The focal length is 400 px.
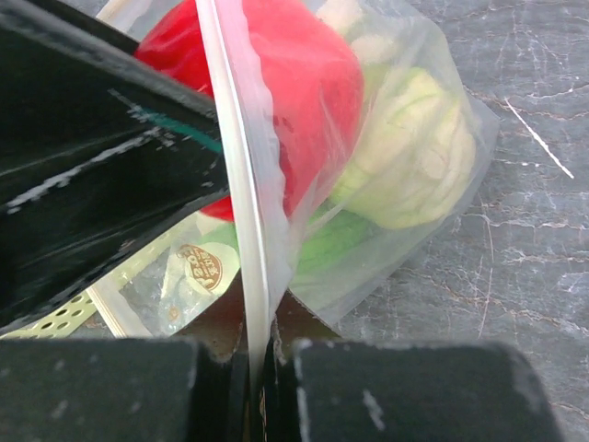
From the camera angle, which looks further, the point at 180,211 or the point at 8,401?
the point at 180,211

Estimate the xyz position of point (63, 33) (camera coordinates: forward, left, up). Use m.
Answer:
(0.062, 0.038, 0.031)

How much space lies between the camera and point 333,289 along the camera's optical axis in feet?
0.890

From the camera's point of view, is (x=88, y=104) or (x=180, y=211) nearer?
(x=88, y=104)

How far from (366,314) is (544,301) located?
10.5 cm

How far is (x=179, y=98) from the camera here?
0.271ft

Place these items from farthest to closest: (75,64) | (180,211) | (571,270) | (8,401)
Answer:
(571,270) > (180,211) > (75,64) > (8,401)

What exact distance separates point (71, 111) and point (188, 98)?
2.4 centimetres

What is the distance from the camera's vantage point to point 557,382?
0.783 ft

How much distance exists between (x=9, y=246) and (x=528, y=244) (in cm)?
27.6

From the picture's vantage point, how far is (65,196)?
0.247 feet

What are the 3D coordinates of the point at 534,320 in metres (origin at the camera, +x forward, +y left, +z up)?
(0.249, -0.143, -0.060)

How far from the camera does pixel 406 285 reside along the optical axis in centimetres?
26.9

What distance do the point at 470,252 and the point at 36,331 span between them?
29.8 cm

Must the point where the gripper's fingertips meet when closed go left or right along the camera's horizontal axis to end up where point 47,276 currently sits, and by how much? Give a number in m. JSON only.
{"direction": "left", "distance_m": 0.037}

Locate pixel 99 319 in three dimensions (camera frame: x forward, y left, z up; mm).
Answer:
(304, 155, -78)

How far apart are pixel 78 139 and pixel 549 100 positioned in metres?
0.306

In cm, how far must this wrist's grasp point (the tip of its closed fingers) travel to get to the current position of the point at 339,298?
13.6

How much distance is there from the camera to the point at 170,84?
0.081 metres

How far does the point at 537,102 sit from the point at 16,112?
1.021 ft

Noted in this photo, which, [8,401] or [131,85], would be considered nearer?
[8,401]

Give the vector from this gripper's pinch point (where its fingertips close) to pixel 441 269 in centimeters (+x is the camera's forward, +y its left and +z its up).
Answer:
(11.8, -10.9, -1.4)

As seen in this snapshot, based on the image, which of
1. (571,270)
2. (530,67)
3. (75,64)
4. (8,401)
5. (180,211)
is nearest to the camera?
(8,401)

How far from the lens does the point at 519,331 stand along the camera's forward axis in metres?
0.249

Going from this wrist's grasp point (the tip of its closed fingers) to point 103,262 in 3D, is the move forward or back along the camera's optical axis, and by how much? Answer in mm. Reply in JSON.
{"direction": "back", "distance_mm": 64}

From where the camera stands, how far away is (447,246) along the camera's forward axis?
0.885ft

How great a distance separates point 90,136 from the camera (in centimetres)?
7.4
